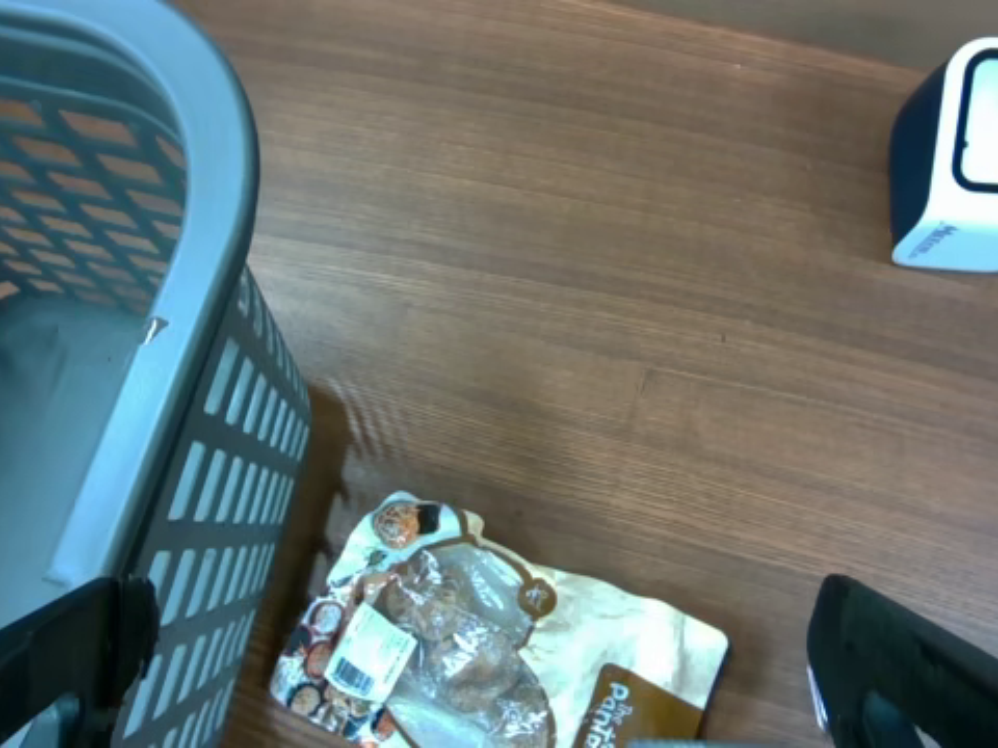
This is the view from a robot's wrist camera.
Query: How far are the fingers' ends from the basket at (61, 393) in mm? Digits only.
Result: 423
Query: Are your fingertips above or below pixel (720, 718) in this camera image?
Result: Above.
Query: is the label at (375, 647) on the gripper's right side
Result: No.
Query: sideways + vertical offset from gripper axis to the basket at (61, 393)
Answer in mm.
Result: 263 to the left, 125 down
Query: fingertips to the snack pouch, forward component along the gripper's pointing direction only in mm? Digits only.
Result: 203
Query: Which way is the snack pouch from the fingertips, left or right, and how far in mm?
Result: 4 to the left
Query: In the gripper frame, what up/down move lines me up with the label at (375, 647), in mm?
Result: 235 down
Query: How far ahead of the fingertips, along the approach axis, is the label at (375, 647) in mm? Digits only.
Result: 204
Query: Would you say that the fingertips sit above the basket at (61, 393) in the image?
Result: No.
